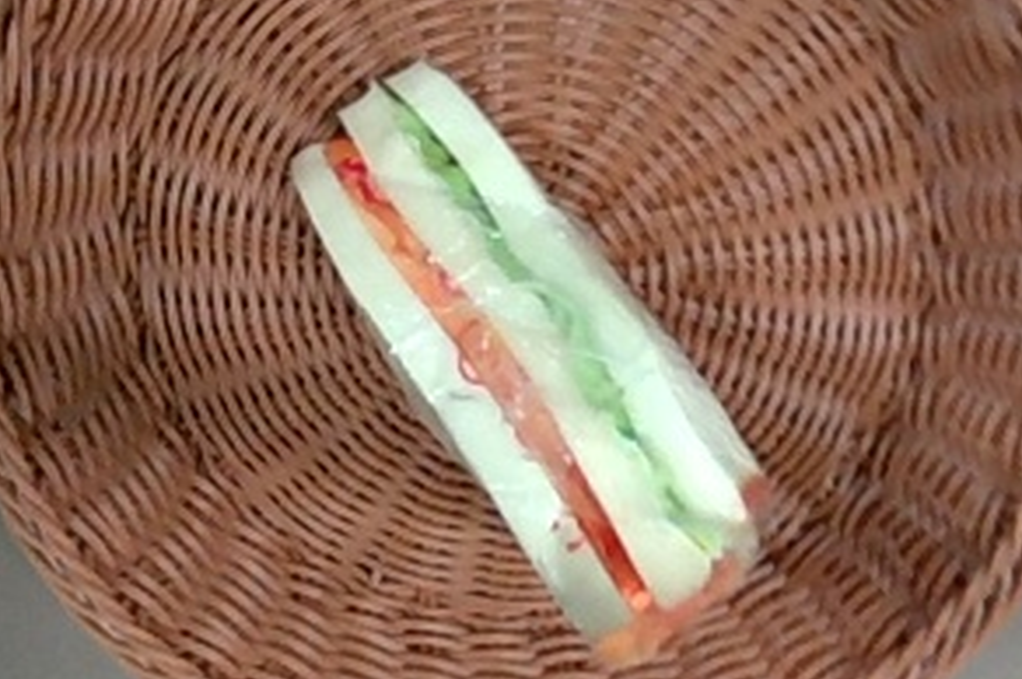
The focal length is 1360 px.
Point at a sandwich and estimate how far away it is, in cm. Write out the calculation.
Pixel: (526, 351)
Endpoints: (435, 423), (625, 291)
Span in pixels = sqrt((625 - 435)**2 + (423 - 291)**2) = 231 px
True span ~ 5.1 cm
Depth = focal length * true span / span in pixels = 1360 * 5.1 / 231 = 30.0 cm
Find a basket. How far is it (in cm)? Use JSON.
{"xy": [176, 565], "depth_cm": 38.1}
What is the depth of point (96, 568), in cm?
36.6
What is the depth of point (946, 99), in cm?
33.6
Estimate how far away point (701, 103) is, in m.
0.35
